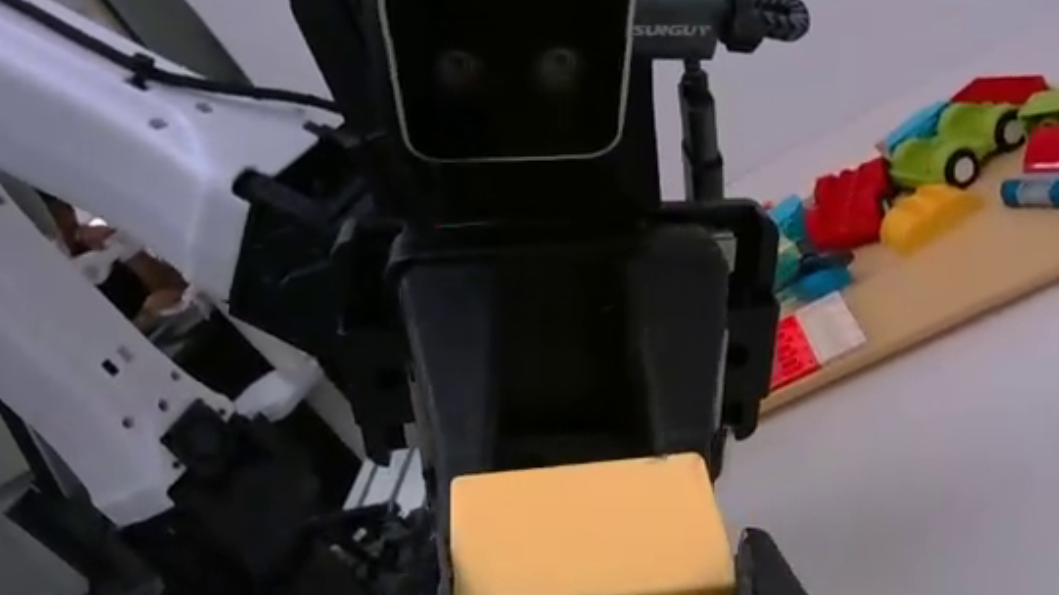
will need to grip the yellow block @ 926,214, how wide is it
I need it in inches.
1.4 inches

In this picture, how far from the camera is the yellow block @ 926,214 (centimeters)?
51.8 centimeters

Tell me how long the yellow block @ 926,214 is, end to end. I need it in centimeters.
6.3 centimeters

